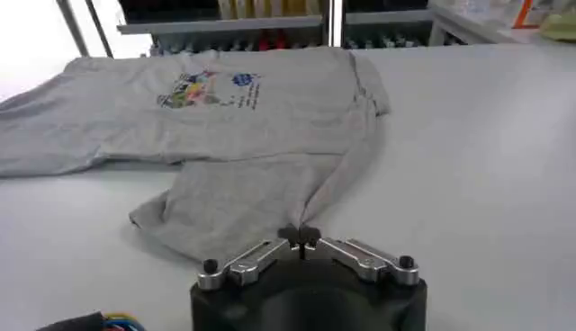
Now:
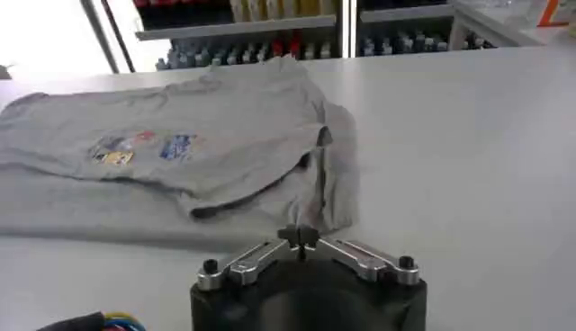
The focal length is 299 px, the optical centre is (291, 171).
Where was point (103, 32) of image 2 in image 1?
[79, 29]
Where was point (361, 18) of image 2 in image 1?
[346, 19]
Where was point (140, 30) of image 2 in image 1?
[123, 23]
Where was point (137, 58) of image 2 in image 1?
[114, 55]
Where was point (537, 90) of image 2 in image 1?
[521, 78]
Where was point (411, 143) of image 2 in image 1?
[416, 120]
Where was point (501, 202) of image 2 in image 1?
[505, 166]
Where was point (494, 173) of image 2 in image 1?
[495, 143]
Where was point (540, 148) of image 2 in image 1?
[531, 124]
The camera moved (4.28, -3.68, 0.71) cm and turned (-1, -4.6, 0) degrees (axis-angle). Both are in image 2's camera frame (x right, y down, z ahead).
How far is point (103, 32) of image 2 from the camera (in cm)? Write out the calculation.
In image 1: (79, 29)
Lens distortion: small
Without the rotation = (79, 29) rotated by (1, 4.6, 0) degrees = (112, 30)
Disparity in x = 112 − 103 = 9 px, too small to triangulate
Depth ≈ 195.5 cm
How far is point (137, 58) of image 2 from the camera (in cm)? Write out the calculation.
In image 1: (114, 55)
Lens distortion: small
Without the rotation = (114, 55) rotated by (1, 4.6, 0) degrees = (144, 54)
Disparity in x = 144 − 137 = 7 px, too small to triangulate
Depth ≈ 206.0 cm
